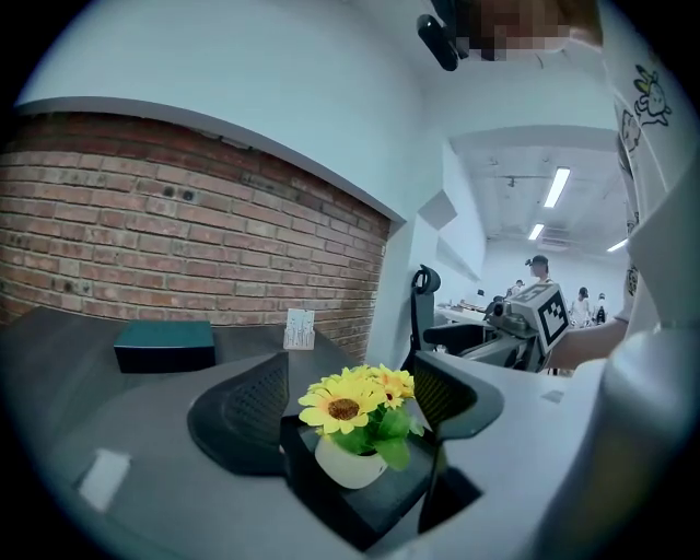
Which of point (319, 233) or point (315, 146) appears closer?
point (315, 146)

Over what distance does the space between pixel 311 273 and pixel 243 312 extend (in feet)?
1.076

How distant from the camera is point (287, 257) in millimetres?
650

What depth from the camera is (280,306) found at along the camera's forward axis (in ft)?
2.166

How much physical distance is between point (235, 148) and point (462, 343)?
0.847m

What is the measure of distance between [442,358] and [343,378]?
0.159m

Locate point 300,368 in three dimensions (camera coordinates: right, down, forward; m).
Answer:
(-0.144, 0.256, 0.413)

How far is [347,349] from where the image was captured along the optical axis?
0.989 metres

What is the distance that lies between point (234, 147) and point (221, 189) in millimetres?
169

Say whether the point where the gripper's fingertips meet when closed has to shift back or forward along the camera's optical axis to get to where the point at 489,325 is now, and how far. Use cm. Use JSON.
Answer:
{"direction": "forward", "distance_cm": 9.0}

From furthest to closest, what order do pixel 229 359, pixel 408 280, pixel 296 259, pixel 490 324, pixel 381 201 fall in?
pixel 408 280, pixel 381 201, pixel 296 259, pixel 229 359, pixel 490 324

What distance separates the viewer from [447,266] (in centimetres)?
226.6

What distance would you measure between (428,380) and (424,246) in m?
1.133

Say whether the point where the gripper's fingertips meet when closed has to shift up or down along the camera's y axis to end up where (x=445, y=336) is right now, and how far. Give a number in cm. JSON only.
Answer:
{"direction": "down", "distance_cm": 4.6}

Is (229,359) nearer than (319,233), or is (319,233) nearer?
(229,359)

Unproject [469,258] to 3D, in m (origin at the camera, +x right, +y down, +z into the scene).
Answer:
(2.160, -0.322, 2.652)

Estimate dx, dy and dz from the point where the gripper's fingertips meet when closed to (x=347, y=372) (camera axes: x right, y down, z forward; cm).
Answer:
(-1.5, 7.7, 9.3)

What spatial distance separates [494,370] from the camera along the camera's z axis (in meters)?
0.047

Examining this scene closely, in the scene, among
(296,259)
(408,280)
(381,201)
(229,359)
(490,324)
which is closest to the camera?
(490,324)

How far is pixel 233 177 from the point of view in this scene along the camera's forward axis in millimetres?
452

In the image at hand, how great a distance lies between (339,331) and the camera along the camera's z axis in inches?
36.18

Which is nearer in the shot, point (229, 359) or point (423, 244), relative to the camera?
point (229, 359)

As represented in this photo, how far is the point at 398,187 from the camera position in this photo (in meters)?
0.885

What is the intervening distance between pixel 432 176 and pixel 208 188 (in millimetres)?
1119

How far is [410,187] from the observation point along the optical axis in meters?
0.966

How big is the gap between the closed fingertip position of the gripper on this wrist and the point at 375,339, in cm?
104.3

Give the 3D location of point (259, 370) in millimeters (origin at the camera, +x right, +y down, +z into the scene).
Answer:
(-39, 40, 59)
